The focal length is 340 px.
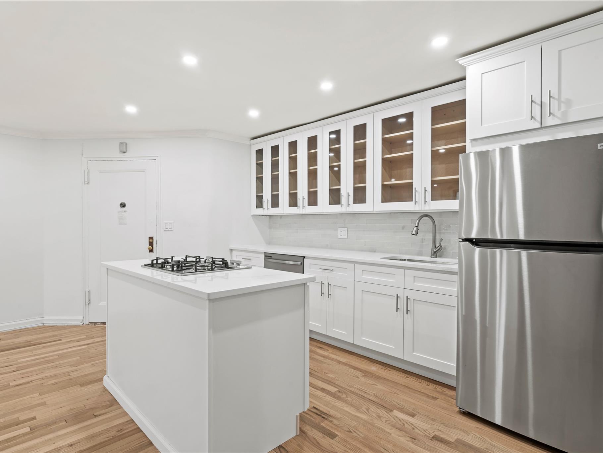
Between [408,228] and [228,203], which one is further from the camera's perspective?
[228,203]

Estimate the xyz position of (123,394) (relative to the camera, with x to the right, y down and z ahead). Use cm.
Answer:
(-121, 115, 225)

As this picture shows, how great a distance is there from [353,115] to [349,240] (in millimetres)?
1399

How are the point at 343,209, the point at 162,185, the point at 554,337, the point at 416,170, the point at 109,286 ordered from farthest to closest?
the point at 162,185 → the point at 343,209 → the point at 416,170 → the point at 109,286 → the point at 554,337

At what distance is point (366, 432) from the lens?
202 centimetres

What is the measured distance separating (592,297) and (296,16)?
217 cm

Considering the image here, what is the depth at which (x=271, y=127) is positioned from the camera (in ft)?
13.8

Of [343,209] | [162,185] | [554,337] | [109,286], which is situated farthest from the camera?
[162,185]

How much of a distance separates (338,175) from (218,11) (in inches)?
82.4

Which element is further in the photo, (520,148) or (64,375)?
(64,375)

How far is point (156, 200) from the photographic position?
14.1 ft

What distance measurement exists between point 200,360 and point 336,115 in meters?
2.96

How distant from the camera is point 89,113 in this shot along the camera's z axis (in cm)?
351

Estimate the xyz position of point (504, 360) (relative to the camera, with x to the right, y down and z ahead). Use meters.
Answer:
(1.18, 0.78, 2.00)

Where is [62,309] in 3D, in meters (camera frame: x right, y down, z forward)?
(-3.09, 1.07, 4.25)

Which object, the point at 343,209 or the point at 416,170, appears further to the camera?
the point at 343,209

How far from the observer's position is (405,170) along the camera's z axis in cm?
320

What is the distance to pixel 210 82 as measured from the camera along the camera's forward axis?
2.82 meters

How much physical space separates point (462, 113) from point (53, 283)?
16.5 feet

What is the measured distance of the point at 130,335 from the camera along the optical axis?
220 centimetres

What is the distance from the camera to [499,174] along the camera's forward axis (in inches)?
79.0

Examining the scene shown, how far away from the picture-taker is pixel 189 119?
386 centimetres

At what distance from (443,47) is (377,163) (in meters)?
1.18
